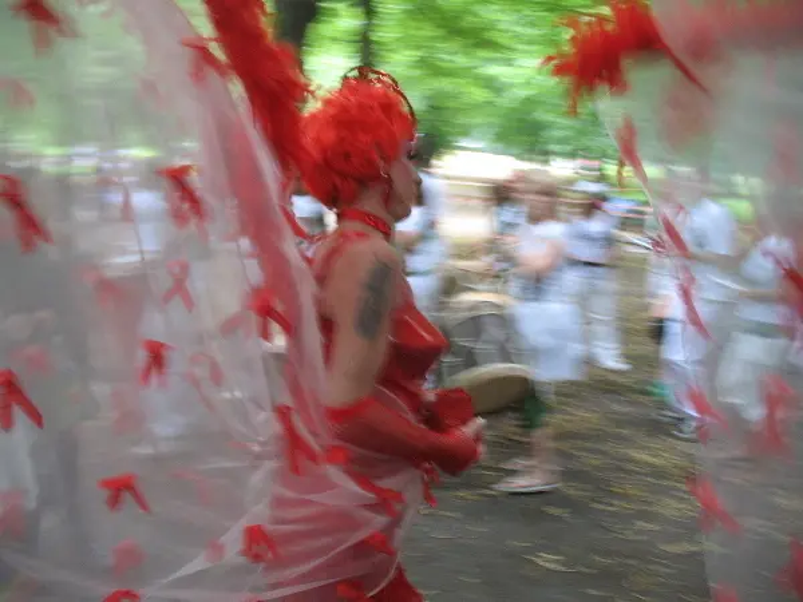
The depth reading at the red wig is 3.1 m.
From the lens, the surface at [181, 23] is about 2.6 m away.
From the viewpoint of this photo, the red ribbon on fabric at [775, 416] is 2.4 m away.
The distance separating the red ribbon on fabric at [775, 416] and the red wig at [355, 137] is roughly 1.2 m.
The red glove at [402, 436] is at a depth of 2.9 m.
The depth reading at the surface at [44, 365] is 2.5 m.
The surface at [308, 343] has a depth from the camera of 2.8 m.
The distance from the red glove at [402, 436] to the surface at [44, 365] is 0.8 m.
